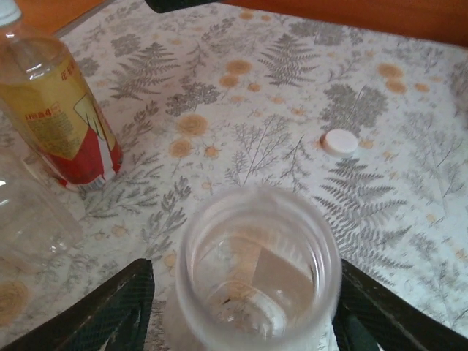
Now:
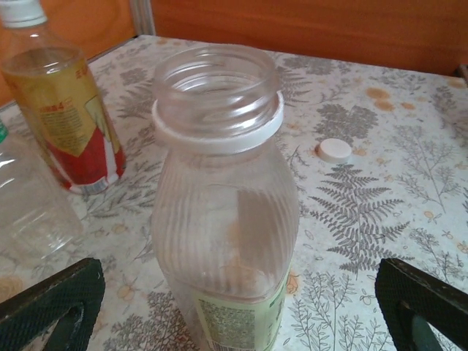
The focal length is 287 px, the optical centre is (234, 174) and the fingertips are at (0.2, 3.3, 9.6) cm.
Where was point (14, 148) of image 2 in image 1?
[3, 166]
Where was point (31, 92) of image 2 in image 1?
[15, 99]
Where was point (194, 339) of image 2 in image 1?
out of view
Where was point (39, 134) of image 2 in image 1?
[27, 136]
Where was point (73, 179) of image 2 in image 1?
[68, 179]
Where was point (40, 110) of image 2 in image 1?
[26, 117]
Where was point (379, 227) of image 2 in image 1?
[380, 232]
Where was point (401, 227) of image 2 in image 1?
[401, 232]
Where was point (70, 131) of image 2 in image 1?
[61, 136]
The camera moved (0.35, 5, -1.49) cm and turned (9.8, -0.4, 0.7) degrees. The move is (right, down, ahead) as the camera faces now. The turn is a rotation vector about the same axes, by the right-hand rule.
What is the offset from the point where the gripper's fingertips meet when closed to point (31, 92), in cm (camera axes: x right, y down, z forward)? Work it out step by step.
Same point in image 1: (15, 99)
Lens distortion: small
Without the rotation = (15, 99) rotated by (-9.8, 0.4, -0.7) degrees = (24, 152)
Shift in y = 152 − 92 = 60 px
Pixels from centre = 152 − 174 = -22 px
Depth = (focal length × move down − pixels from centre × move ahead) ÷ shift = (287 × 5 − (-22) × (-1.49)) ÷ 60 = (1435 − 32.78) ÷ 60 = 1402.22 ÷ 60 = 23.4 cm
Right of the camera ≈ -16.8 cm
Down from the camera ≈ -6.9 cm
From the fingertips = (right, down, depth) − fingertips = (-16.8, -6.9, 23.4) − (0.2, 3.3, 9.6) = (-17.0, -10.2, 13.8) cm
Between the fingers? no
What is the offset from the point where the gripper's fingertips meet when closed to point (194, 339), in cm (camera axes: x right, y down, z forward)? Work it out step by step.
Same point in image 1: out of view, so can't triangulate
Estimated depth ≈ 19.8 cm
Right of the camera = (x − centre x) × depth ÷ focal length = (194 − 234) × 19.8 ÷ 287 = -2.8 cm
Down from the camera = (y − centre y) × depth ÷ focal length = (339 − 174) × 19.8 ÷ 287 = 11.4 cm
From the fingertips = (right, down, depth) − fingertips = (-2.8, 11.4, 19.8) − (0.2, 3.3, 9.6) = (-3.0, 8.1, 10.2) cm
Between the fingers? no
